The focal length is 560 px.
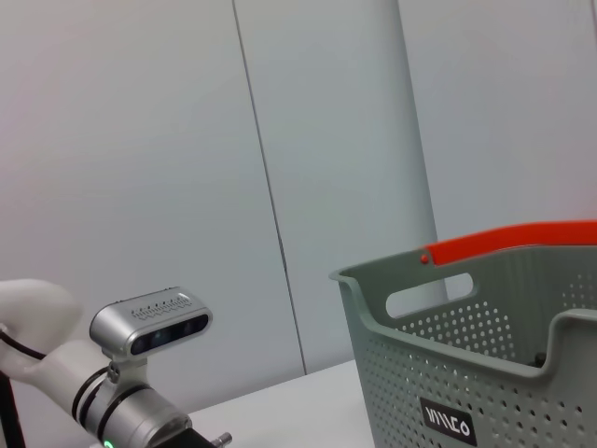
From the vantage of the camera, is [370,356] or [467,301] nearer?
[370,356]

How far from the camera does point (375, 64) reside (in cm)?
89.6

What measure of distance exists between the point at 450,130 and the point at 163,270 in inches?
18.28

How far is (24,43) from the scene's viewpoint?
0.718 meters

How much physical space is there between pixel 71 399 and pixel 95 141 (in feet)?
1.261

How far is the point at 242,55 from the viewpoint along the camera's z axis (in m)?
0.818

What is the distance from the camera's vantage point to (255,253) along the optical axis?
0.844 metres

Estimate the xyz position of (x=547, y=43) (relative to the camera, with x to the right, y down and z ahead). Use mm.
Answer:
(283, -213, 666)

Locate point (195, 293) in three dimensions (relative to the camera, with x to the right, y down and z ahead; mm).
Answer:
(-157, 97, 813)

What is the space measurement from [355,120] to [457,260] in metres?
0.361

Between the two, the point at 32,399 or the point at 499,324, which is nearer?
the point at 499,324

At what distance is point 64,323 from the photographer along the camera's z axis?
52.6cm

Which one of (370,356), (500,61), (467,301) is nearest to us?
(370,356)

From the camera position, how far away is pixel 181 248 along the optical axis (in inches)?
31.60

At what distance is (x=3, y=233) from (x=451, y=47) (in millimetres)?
649

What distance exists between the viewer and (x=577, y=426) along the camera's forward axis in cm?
29.1

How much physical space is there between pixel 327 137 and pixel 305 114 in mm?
50

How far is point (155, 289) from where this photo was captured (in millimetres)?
792

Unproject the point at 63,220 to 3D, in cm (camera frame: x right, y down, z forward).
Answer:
(-31.5, -0.7, 74.5)

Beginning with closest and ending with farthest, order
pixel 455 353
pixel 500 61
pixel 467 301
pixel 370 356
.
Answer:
pixel 455 353 < pixel 370 356 < pixel 467 301 < pixel 500 61

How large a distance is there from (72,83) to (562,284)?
0.636m

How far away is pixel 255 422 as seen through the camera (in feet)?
2.333
